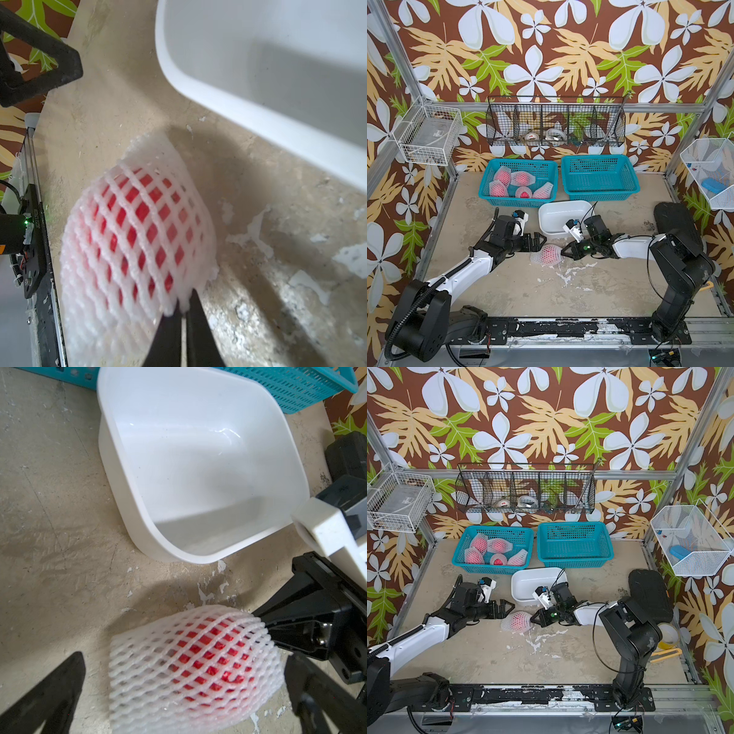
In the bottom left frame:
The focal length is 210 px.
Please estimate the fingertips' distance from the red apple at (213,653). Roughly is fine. about 0.05 m
